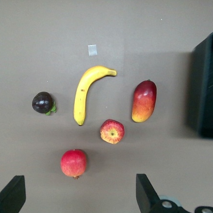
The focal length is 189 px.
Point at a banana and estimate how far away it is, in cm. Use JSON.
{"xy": [85, 92], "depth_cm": 53.2}
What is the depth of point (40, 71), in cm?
56.1
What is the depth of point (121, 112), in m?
0.568
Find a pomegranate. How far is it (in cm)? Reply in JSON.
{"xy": [73, 163], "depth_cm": 52.6}
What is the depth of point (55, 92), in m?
0.568
